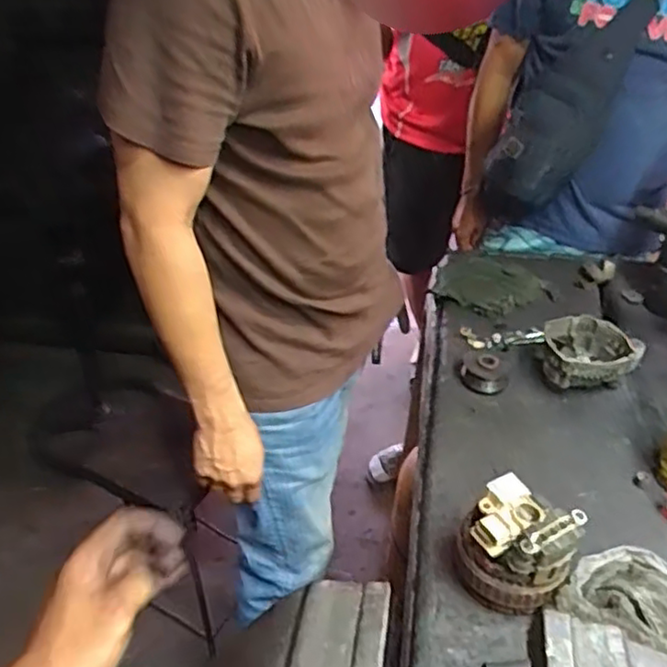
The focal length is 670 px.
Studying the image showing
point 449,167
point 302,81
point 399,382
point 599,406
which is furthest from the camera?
point 399,382

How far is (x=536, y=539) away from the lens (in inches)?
24.38

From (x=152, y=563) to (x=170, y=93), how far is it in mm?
428

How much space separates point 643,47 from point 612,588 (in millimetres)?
900

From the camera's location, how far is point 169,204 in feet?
2.247

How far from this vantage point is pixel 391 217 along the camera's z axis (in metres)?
2.046

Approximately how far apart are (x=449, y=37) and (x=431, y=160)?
1.143ft

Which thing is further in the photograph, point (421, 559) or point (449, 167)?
point (449, 167)

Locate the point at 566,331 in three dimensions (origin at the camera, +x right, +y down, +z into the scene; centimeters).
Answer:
(35.5, -0.4, 101.6)

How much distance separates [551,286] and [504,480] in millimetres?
604

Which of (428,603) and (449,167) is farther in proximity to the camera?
(449,167)

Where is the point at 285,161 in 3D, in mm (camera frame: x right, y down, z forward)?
(-55, -196, 760)

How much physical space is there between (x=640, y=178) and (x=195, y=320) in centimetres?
97.8

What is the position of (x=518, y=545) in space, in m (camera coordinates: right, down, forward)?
(0.175, 0.200, 0.630)

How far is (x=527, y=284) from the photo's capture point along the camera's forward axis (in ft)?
3.943

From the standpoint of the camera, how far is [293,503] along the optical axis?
3.344 feet

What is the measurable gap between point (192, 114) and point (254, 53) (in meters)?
0.087

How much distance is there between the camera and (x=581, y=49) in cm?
119.4

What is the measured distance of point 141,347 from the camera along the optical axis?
2.275 meters

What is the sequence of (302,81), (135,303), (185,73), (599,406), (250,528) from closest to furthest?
(185,73), (302,81), (599,406), (250,528), (135,303)

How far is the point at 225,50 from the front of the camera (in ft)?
2.103

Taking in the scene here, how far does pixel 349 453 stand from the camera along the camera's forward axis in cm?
218.2

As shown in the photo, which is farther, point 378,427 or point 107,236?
point 378,427
